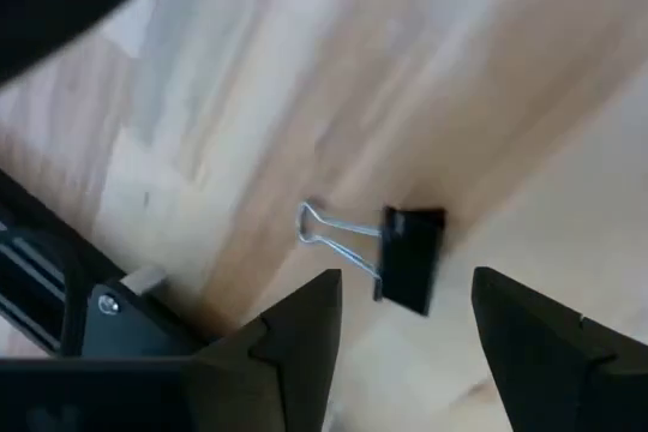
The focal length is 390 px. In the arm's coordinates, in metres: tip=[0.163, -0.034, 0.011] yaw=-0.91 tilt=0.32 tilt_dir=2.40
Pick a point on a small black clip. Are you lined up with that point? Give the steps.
Small black clip: at (407, 259)
Where the gripper would land: (425, 255)
Offset right in the picture ≈ -0.006 m
Offset up in the picture ≈ -0.003 m
Picture right, in the arm's axes = (cos(yaw), sin(yaw)) = (cos(-0.91), sin(-0.91)) = (0.614, -0.790)
Picture up, in the arm's axes = (-sin(yaw), cos(yaw)) = (0.790, 0.614)
Move = offset right · picture right + offset up · picture up = -0.006 · (0.614, -0.790) + (-0.003) · (0.790, 0.614) = (-0.006, 0.003) m
Goal = tip + move = (0.163, -0.034) + (-0.006, 0.003) = (0.157, -0.031) m
Length of the move = √((-0.006)² + 0.003²) = 0.007 m
Lined up (within 0.02 m)? 0.007 < 0.02, so yes
